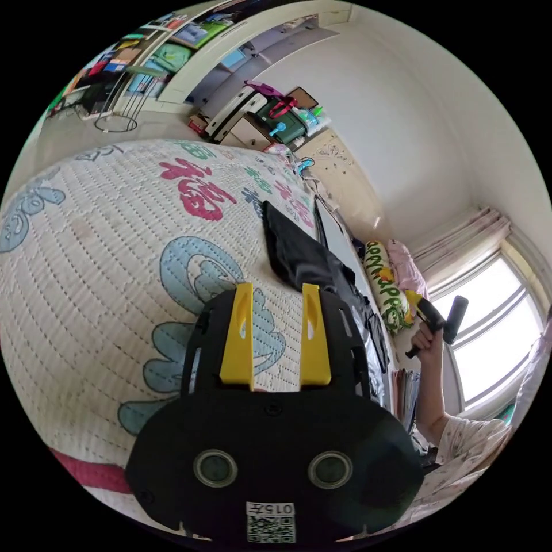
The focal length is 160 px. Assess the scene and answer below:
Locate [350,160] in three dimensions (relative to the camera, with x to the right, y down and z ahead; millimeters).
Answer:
(1251, -2068, 2131)

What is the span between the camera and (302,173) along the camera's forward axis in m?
1.943

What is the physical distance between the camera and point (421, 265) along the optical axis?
91.59 inches

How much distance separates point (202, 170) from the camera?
29.8 centimetres

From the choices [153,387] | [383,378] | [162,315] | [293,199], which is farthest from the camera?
[293,199]

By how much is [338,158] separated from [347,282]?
2.603 m

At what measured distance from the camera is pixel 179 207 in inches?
8.25

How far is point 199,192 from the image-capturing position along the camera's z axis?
26.1cm

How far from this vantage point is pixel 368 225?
9.091 ft

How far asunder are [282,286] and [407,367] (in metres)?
2.616

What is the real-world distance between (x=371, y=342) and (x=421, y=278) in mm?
2085

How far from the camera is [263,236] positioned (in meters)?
0.379

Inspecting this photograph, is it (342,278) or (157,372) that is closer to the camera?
(157,372)

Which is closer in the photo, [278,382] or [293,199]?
[278,382]

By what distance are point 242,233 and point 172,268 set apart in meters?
0.178

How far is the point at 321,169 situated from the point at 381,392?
2.944 meters

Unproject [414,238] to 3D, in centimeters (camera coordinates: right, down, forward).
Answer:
(299.8, -95.1, 268.5)

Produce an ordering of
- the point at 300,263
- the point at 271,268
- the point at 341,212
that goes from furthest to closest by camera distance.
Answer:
1. the point at 341,212
2. the point at 300,263
3. the point at 271,268

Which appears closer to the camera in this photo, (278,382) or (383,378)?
(278,382)

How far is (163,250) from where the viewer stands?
167 mm

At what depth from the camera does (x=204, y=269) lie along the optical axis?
0.216 meters

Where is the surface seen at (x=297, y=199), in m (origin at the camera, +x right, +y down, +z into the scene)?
(0.125, -0.503, 0.913)

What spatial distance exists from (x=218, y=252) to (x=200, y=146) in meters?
0.402
